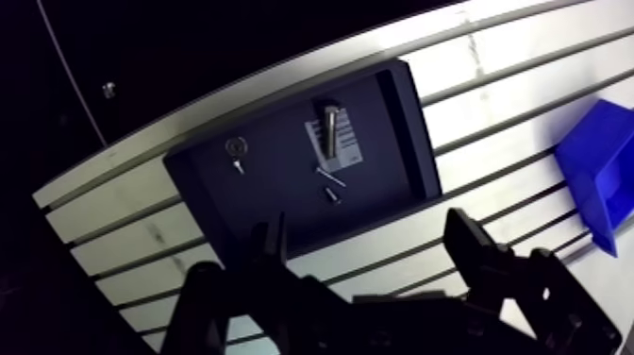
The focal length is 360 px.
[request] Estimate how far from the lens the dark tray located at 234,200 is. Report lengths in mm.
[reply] Its depth is about 324 millimeters.
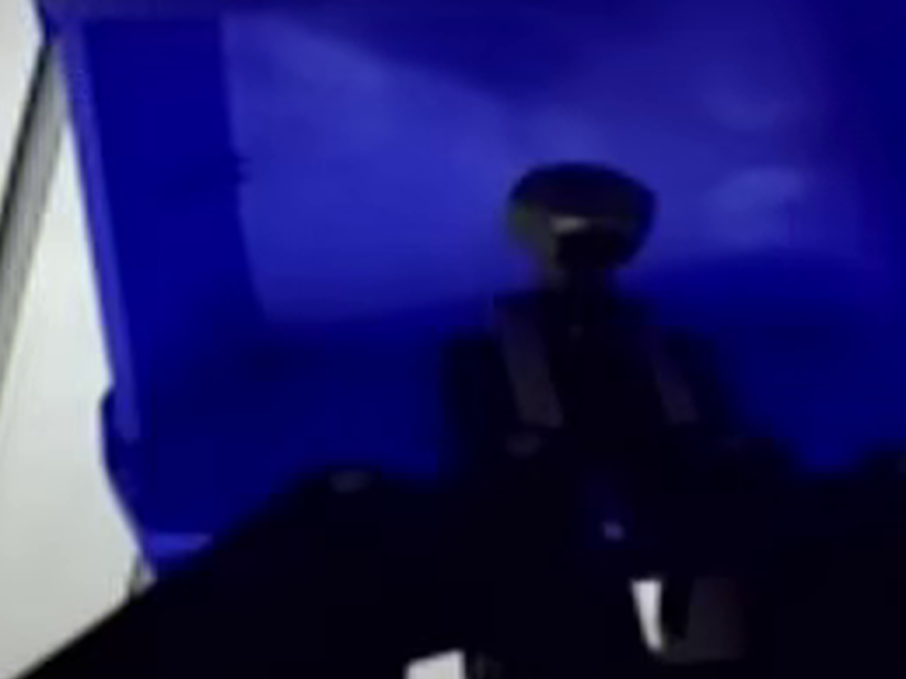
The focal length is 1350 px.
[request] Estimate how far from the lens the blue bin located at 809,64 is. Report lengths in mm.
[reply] Its depth is about 256 millimeters.
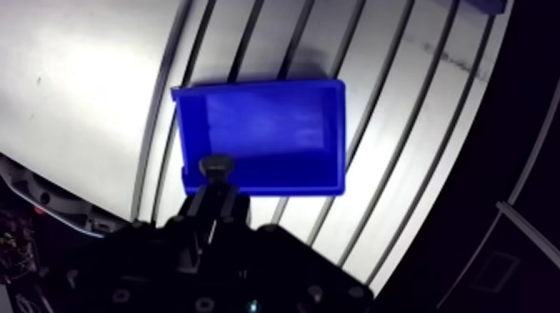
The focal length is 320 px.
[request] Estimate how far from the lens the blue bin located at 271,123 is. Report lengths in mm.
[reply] Its depth is about 344 millimeters.
